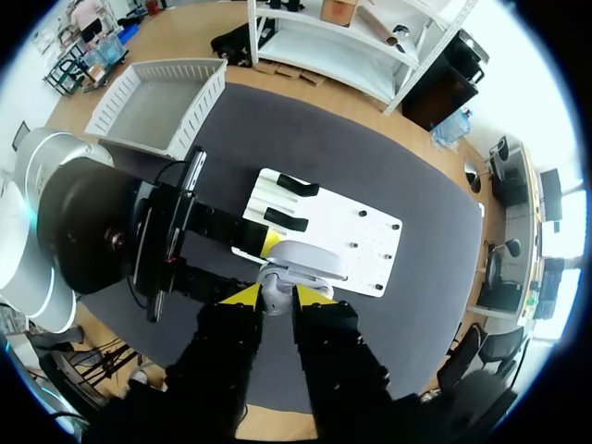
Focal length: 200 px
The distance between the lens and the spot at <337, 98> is 48.4 in.
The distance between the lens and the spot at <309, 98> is 47.6 in.
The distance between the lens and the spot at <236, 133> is 13.7 in.
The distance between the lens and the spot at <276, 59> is 44.5 in.
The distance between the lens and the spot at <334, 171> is 13.8 in.
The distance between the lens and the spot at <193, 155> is 4.7 in.
